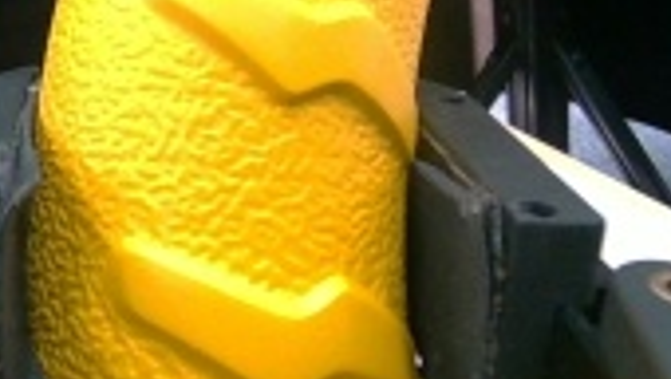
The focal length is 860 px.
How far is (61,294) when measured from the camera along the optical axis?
0.08 meters

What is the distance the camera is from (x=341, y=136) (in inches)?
3.26

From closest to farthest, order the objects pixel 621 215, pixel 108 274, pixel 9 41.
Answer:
pixel 108 274
pixel 621 215
pixel 9 41

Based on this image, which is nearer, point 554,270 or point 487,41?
point 554,270

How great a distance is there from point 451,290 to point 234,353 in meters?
0.02

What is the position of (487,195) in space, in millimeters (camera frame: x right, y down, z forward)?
(13, 0, 84)

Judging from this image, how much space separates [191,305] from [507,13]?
1638mm

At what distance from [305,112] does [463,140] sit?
20mm

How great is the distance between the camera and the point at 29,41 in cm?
131.1

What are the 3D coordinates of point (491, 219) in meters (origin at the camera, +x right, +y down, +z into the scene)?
(0.013, 0.002, 0.082)

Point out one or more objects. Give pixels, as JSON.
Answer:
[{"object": "yellow ring", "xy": [250, 167]}]

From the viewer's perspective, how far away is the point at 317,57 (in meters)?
0.08

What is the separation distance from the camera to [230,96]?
0.258 feet

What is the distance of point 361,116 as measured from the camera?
0.08 metres

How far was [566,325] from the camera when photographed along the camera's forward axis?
8.2cm

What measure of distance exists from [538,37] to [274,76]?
1596mm

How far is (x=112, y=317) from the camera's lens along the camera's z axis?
0.08m

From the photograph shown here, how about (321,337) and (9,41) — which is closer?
(321,337)
